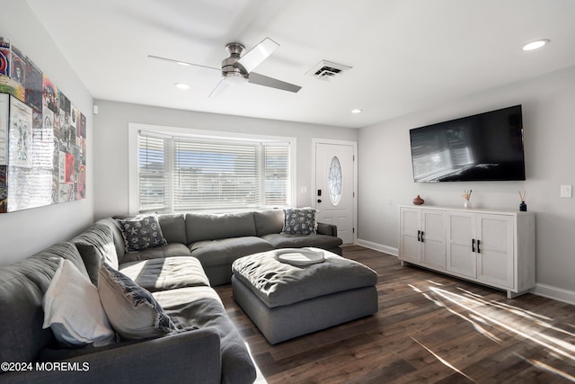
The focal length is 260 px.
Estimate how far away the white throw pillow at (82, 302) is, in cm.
105.5
